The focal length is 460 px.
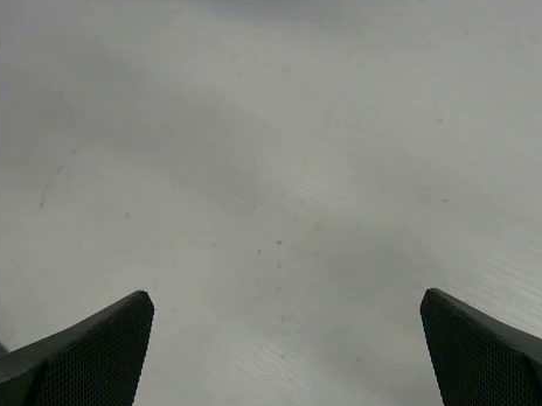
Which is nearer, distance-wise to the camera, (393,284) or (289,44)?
(393,284)

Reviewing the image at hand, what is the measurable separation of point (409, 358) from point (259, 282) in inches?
4.29

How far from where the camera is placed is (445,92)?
0.998 feet

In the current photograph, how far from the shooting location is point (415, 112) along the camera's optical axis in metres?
0.308

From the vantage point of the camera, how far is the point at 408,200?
0.955 ft

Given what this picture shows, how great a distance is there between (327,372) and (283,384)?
3.0cm

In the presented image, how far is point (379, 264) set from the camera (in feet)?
0.936

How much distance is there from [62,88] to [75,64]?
0.026 meters

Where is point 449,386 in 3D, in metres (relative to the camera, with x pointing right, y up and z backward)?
(0.049, -0.050, -0.120)

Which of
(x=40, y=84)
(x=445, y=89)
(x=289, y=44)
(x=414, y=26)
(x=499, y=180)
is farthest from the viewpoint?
(x=40, y=84)

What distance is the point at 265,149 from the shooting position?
1.126 ft

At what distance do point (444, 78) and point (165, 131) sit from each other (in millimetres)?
218

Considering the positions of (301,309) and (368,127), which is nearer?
(301,309)

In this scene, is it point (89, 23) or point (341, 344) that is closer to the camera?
point (341, 344)

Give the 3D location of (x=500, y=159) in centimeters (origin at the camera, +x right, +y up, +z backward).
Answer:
(14.1, 2.7, -27.7)

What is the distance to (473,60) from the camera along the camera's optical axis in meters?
0.304

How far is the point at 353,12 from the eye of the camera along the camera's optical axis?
35.2 cm

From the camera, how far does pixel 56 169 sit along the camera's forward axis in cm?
42.0

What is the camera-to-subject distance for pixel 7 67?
1.621 ft

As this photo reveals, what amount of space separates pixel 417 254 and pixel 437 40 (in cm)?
15.1

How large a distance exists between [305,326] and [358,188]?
9.7 cm

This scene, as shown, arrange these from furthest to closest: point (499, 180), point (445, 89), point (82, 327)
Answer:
point (445, 89) → point (499, 180) → point (82, 327)

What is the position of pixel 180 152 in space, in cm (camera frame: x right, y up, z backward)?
(-7.2, 4.0, -37.3)
